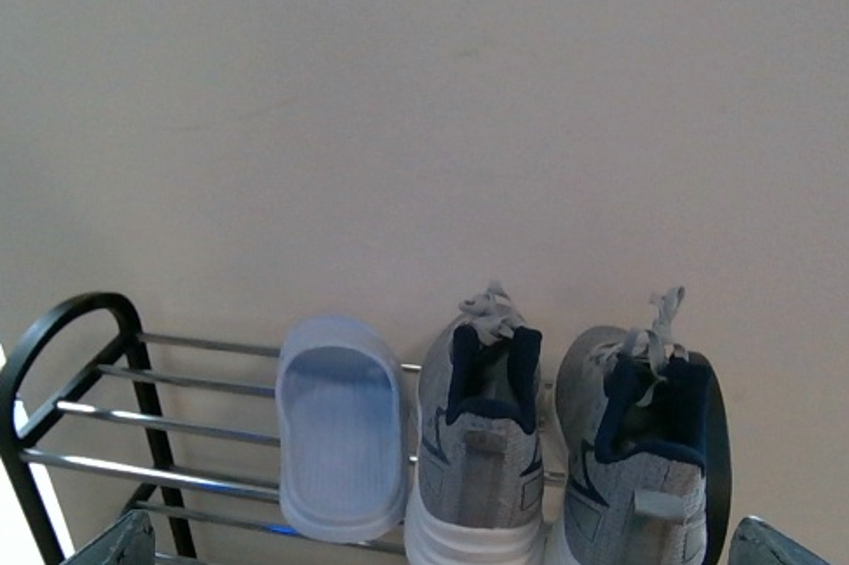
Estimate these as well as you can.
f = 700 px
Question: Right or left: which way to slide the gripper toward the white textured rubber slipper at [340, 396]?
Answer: Left for the white textured rubber slipper at [340, 396].

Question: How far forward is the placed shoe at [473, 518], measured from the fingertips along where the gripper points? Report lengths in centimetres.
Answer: 21.7 centimetres along the approach axis.

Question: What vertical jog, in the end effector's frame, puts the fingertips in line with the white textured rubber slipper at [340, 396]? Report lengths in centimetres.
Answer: Move 18.4 centimetres down.

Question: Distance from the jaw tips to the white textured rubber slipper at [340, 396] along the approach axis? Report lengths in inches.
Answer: Estimated 13.3 inches.

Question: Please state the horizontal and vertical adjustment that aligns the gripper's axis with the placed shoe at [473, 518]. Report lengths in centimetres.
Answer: Go 4.0 centimetres right and 18.8 centimetres down.

